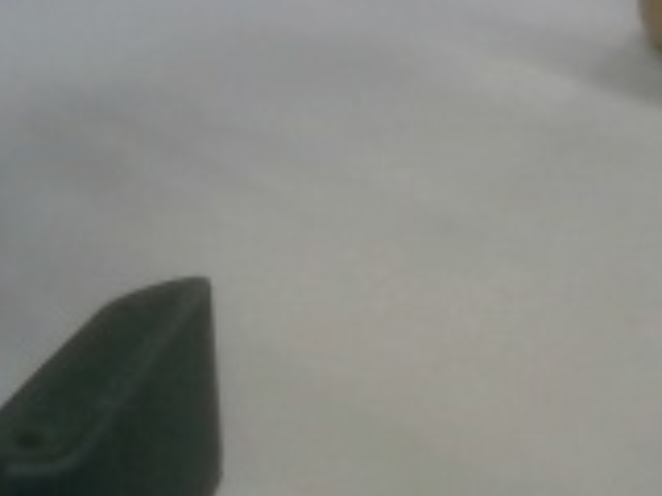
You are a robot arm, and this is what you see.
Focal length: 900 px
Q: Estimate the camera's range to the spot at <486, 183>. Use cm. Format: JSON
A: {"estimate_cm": 27.4}
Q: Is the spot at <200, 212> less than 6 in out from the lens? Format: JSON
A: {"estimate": false}
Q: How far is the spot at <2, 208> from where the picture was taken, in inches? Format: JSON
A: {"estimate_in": 12.9}
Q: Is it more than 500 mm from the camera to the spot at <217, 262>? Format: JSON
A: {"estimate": false}
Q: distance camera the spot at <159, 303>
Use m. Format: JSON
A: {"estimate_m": 0.096}
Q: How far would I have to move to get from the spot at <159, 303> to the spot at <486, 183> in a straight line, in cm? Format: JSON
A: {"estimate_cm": 19.1}
